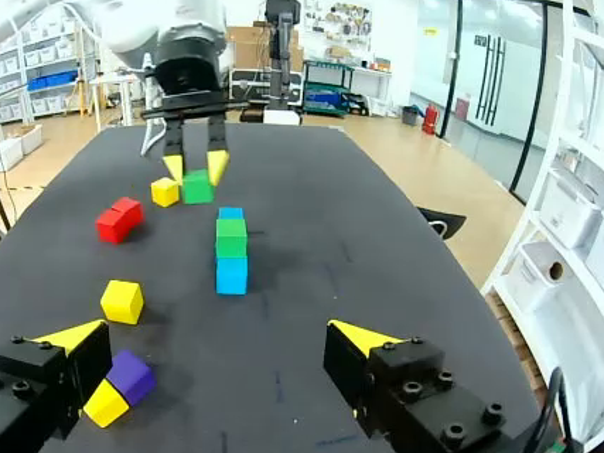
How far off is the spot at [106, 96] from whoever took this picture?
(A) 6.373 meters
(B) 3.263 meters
(B) 3.263 meters
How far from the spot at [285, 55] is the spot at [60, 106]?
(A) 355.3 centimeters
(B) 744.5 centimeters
(A) 355.3 centimeters
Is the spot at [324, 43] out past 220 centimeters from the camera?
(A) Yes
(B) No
(A) Yes
